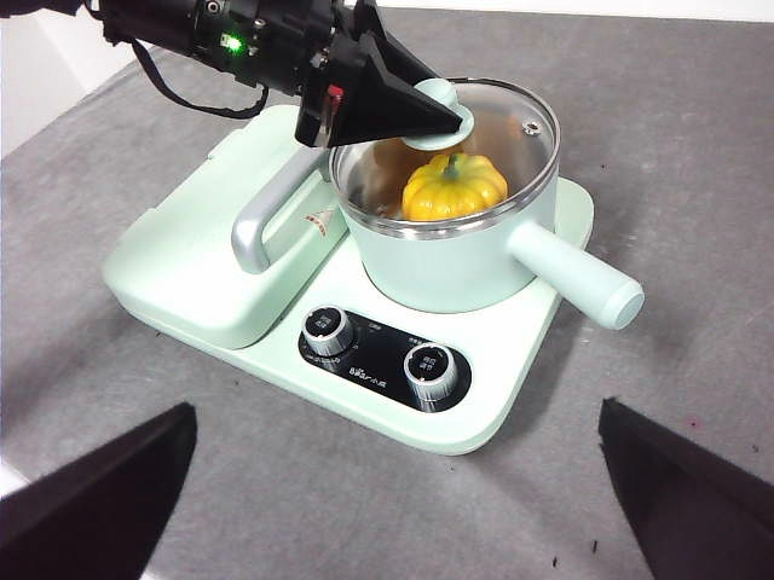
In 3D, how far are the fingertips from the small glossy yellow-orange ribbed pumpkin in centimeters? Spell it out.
thirty centimetres
